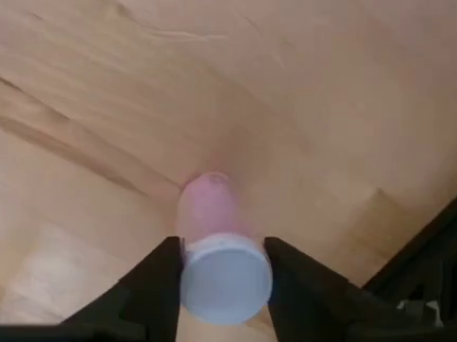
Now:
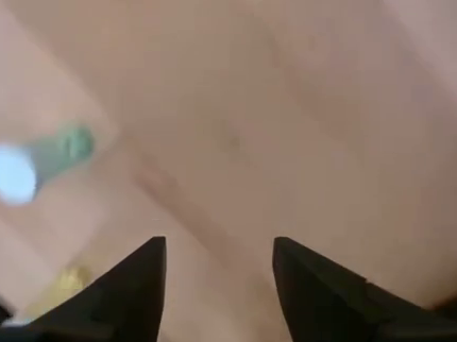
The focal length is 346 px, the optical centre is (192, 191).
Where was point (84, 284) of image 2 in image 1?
out of view
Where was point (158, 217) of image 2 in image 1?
[53, 176]
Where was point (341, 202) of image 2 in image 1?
[307, 69]
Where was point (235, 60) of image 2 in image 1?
out of view
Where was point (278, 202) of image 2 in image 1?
[218, 97]
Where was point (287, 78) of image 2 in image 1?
out of view
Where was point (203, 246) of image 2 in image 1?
[133, 201]
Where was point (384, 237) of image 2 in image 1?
[379, 106]
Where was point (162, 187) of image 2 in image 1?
[40, 127]
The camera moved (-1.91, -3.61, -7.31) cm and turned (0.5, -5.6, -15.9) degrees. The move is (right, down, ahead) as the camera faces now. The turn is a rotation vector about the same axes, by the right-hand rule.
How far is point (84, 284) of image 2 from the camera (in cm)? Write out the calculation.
Same point in image 1: out of view, so can't triangulate
Estimated depth ≈ 25.8 cm
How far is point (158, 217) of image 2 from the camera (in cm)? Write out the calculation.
Same point in image 1: (53, 176)
Lens distortion: small
With the camera's turn undone = (53, 176) rotated by (-0.5, 5.6, 15.9) degrees = (99, 148)
Shift in y = 148 - 217 = -69 px
Pixels from centre = 148 - 191 = -43 px
Depth = (focal length * move down - pixels from centre * move ahead) / shift = (346 * (-3.61) - (-43) * (-7.31)) / (-69) = (-1249.06 - 314.33) / (-69) = -1563.39 / (-69) = 22.7 cm
